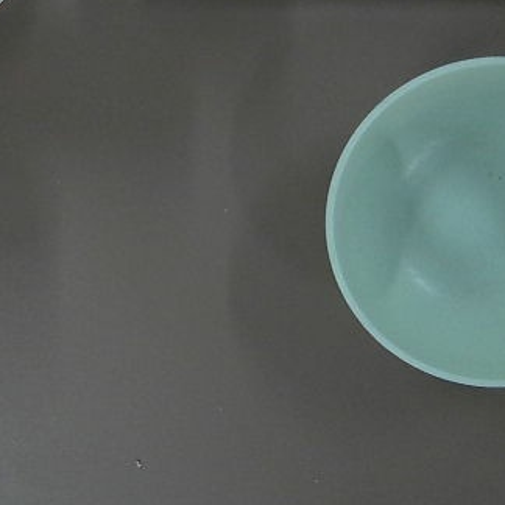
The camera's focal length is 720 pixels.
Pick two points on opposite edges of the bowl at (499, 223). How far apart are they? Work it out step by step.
Real span ≈ 13.7 cm
Opposite edges: (497, 58), (497, 385)
Apparent span = 385 − 58 = 327 px
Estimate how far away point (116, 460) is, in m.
0.388
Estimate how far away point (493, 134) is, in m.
0.342
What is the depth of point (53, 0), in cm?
38.1
